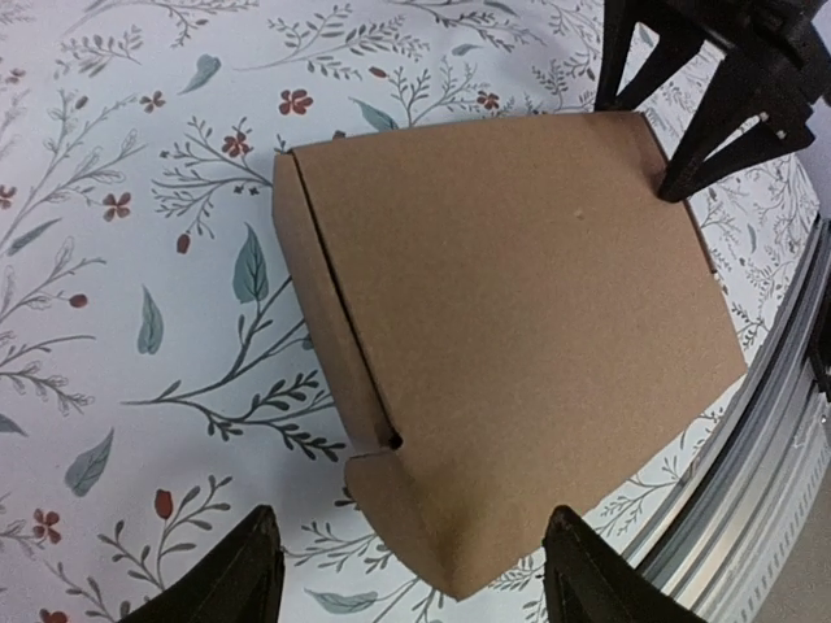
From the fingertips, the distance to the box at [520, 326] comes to 7.0 centimetres.
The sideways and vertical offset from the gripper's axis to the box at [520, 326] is 3.3 centimetres to the right and 2.4 centimetres up.
